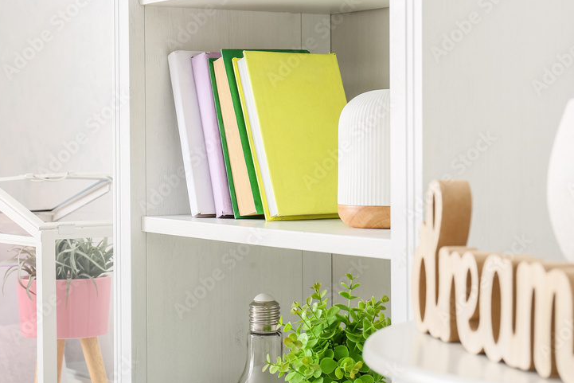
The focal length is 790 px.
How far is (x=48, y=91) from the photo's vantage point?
2246mm

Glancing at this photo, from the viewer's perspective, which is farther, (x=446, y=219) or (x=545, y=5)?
(x=545, y=5)

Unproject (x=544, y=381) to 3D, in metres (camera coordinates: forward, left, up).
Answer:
(0.53, -0.17, -0.12)

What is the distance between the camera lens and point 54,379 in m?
1.48

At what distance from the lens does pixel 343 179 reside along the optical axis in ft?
3.43

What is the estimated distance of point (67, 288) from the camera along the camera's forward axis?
1.50 meters

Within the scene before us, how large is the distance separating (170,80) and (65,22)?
1.04 metres

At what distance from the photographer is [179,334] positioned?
131 cm

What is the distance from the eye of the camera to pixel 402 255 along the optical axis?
0.85 m

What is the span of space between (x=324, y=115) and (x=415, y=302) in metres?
0.59

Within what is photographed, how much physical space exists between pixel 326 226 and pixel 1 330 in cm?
85

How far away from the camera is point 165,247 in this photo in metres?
1.29

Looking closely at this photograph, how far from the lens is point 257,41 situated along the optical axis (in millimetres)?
1353

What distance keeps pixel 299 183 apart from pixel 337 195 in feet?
0.19

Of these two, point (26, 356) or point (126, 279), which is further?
point (26, 356)

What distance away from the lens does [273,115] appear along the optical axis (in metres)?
1.17

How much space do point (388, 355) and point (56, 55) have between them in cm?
188

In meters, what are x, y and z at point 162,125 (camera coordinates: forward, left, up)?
(1.28, 0.20, 0.11)

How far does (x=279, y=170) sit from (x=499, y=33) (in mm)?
407

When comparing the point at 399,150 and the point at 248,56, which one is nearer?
the point at 399,150

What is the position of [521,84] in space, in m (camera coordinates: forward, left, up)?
(0.87, -0.26, 0.12)

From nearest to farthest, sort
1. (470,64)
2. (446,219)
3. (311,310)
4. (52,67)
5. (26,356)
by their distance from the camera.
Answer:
(446,219) → (470,64) → (311,310) → (26,356) → (52,67)

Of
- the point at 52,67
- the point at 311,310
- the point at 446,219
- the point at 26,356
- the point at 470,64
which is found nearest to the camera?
the point at 446,219
